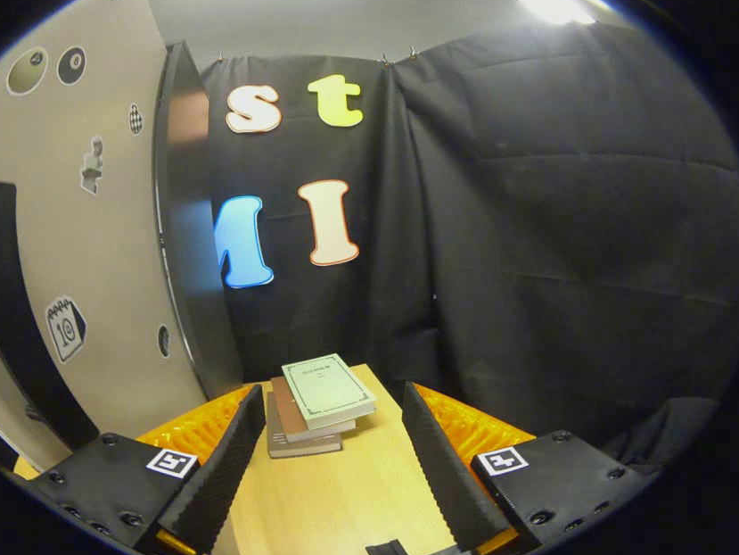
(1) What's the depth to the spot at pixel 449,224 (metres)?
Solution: 0.772 metres
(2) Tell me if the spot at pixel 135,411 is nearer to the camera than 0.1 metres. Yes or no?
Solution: no
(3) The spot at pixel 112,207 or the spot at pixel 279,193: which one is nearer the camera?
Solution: the spot at pixel 112,207
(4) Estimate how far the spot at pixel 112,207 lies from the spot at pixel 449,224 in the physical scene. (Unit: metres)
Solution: 0.762 metres
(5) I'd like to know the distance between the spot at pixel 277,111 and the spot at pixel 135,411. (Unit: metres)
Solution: 0.931 metres
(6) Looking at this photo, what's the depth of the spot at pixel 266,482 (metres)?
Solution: 0.395 metres
